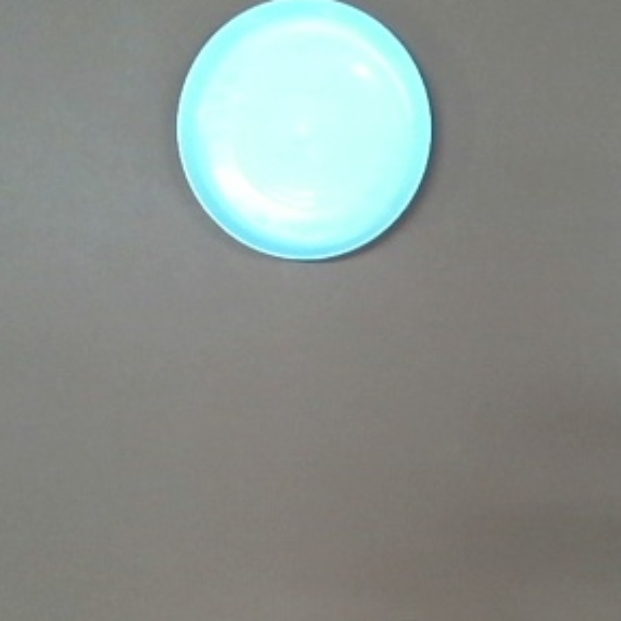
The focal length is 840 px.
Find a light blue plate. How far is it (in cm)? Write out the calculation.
Pixel: (305, 108)
Endpoints: (246, 244), (362, 13)
Size in the image = sqrt((362 - 246)**2 + (244 - 13)**2) = 258 px
Real size ~ 18.5 cm
Depth = focal length * real size / size in the image = 840 * 18.5 / 258 = 60.2 cm
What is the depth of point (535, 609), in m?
0.674
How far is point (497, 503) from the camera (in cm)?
66.2
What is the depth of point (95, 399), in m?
0.653
